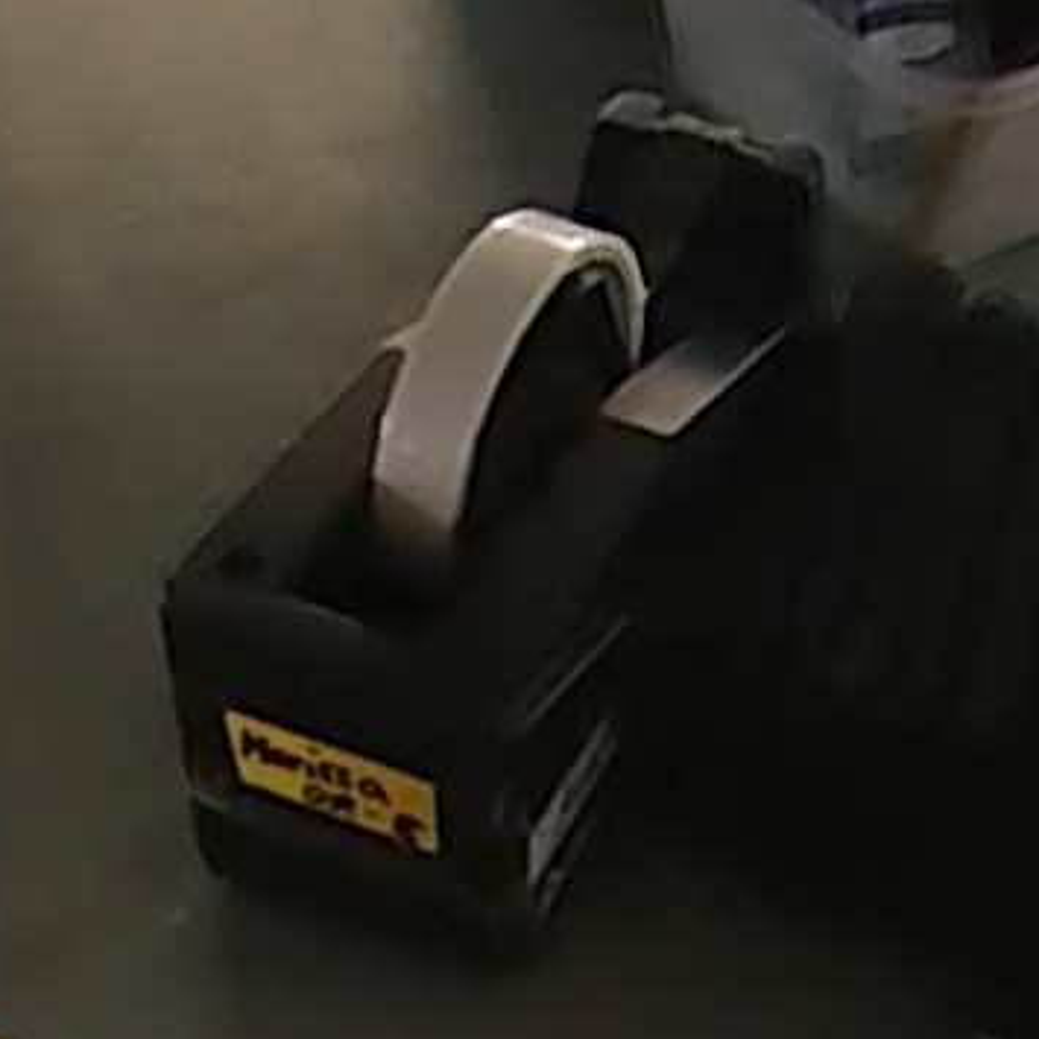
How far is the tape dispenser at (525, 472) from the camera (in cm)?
46.9
